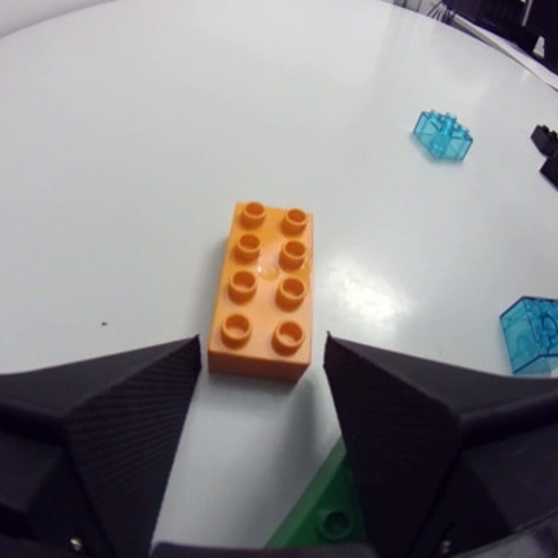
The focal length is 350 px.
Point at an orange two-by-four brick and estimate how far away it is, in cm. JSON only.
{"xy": [264, 290], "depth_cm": 11.5}
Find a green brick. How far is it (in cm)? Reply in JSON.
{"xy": [320, 509], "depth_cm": 7.9}
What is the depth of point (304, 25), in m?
0.383
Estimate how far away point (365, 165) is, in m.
0.198
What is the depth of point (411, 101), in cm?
27.4
